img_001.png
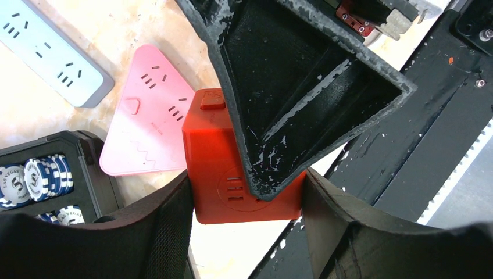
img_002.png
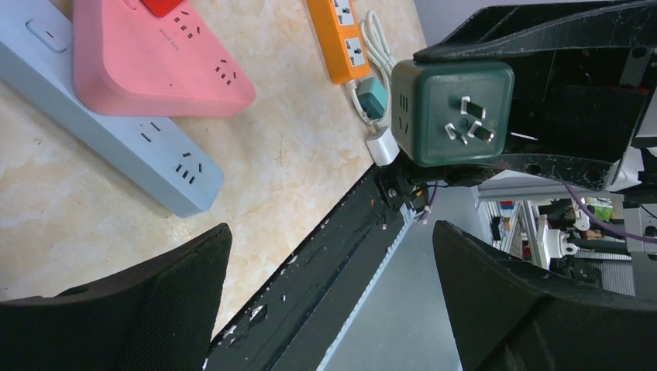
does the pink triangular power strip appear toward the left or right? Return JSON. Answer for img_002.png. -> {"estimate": "left"}
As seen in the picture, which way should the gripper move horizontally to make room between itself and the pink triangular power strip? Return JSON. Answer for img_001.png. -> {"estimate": "right"}
